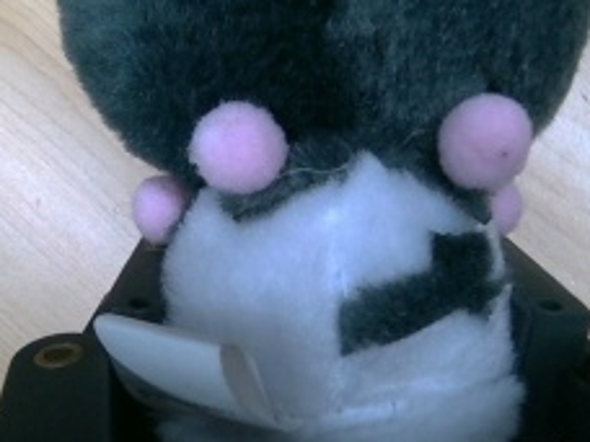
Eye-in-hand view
In this picture, how far from the camera is the plush toy at pixel x=332, y=174? [centimeters]
=> 6.8 cm
Quick check: how far is the plush toy at pixel x=332, y=174 from the surface at x=267, y=169? [centimeters]
=> 0.8 cm
What's the depth of the surface at x=143, y=84 in this frame? [centimeters]
=> 7.1 cm
Could you estimate how far the surface at x=14, y=228 is from the camera? [centimeters]
=> 20.9 cm
